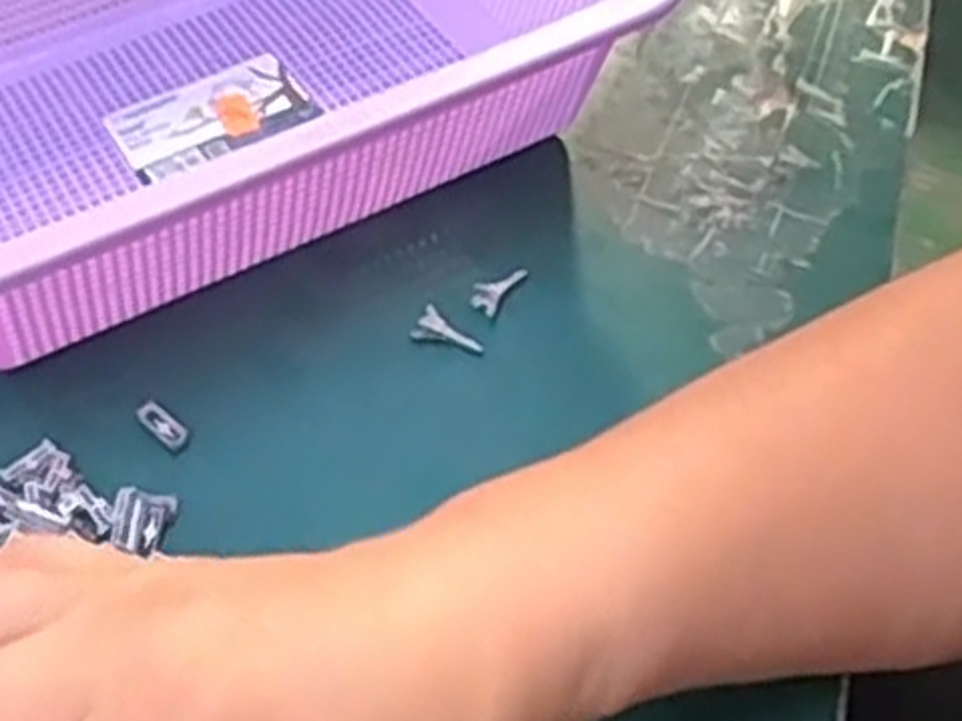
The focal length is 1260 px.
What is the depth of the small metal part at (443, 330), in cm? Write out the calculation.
Edges: (424, 307), (482, 355)
Real size ≈ 2.2 cm
Size in pixels = √((482 - 424)² + (355 - 307)²) = 75 px
Distance from the camera = focal length · real size / size in pixels = 1260 · 2.2 / 75 = 37.0 cm
